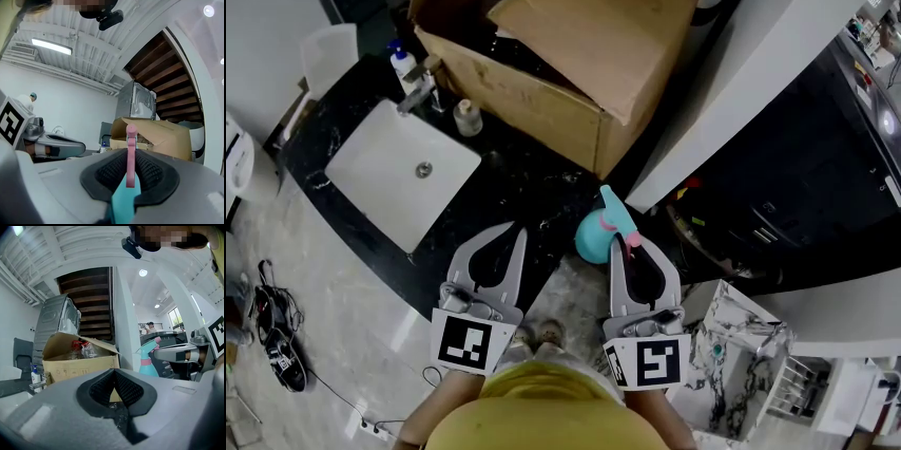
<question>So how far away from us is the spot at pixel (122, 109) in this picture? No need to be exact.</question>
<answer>1.2 m</answer>
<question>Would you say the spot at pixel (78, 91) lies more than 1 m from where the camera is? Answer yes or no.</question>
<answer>Yes</answer>
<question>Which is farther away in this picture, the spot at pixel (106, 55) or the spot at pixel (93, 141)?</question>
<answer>The spot at pixel (93, 141)</answer>
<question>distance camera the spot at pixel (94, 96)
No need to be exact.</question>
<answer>2.8 m</answer>
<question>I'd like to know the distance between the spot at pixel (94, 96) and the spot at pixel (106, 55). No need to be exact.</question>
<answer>1.5 m</answer>
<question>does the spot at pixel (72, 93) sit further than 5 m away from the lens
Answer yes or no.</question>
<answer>No</answer>
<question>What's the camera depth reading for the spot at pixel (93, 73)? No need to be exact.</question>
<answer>2.5 m</answer>
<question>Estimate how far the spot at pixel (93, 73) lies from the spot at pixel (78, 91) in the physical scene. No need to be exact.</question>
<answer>0.8 m</answer>
